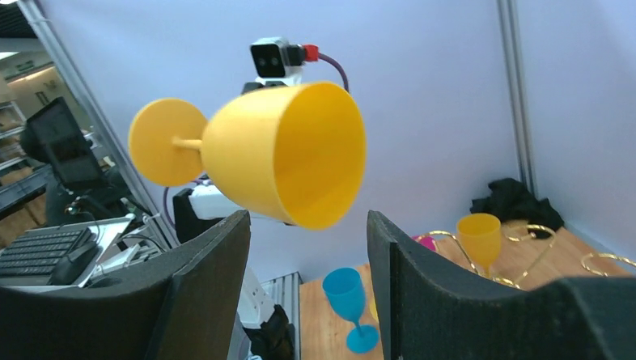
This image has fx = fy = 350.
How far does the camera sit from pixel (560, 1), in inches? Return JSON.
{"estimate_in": 26.3}
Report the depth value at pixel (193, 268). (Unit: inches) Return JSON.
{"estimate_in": 3.4}
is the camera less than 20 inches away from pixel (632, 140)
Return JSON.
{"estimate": false}
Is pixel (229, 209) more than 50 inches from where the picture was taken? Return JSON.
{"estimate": false}
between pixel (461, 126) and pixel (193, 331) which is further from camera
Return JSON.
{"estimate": "pixel (461, 126)"}
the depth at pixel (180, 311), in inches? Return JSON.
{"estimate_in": 3.0}
